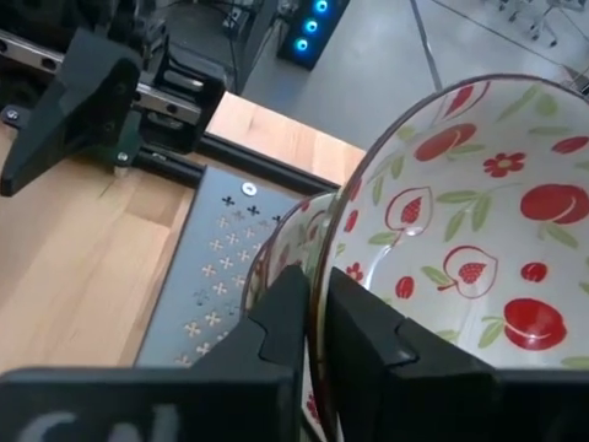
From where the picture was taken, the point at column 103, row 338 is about 29.9 cm away.
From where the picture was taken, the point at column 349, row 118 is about 224.5 cm away.
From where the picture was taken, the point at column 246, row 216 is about 23.1 cm away.
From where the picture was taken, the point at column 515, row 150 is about 14.9 cm away.
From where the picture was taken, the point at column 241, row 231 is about 22.3 cm away.
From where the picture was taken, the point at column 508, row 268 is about 16.6 cm away.
